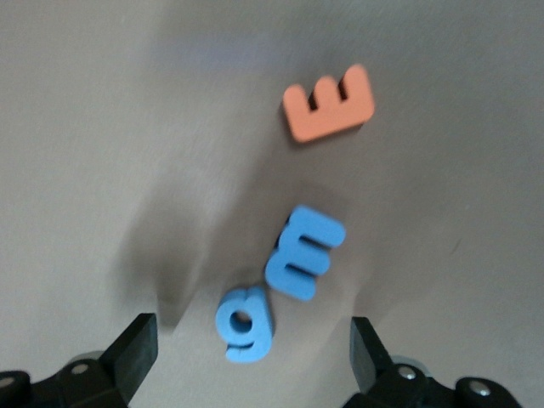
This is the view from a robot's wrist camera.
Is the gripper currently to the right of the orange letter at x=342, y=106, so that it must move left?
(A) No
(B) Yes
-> A
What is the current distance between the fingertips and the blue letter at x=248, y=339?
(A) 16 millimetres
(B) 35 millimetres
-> A
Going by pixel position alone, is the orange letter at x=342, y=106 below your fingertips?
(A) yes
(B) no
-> B
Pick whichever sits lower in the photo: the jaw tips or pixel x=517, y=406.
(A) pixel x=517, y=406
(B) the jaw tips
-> A
